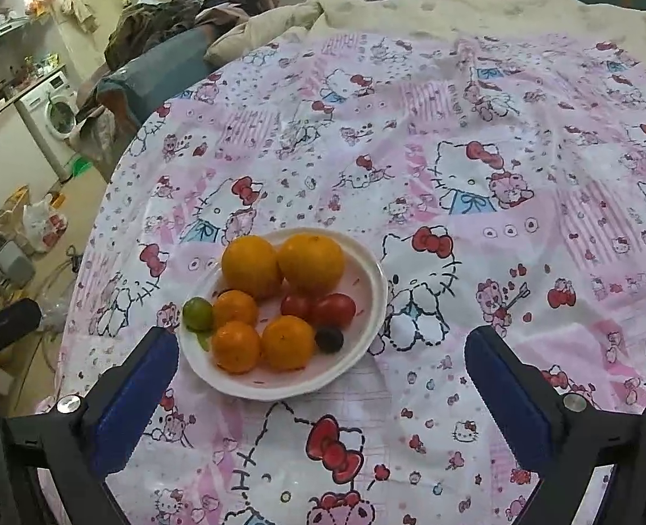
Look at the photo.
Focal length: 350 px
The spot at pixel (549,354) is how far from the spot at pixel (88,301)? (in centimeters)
About 55.4 cm
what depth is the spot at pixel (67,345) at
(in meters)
About 0.399 m
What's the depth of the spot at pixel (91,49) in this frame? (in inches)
About 85.2 in
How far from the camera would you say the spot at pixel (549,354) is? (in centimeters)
About 23.0 cm
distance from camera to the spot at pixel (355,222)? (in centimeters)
About 38.9 cm
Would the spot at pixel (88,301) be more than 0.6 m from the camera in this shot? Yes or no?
No
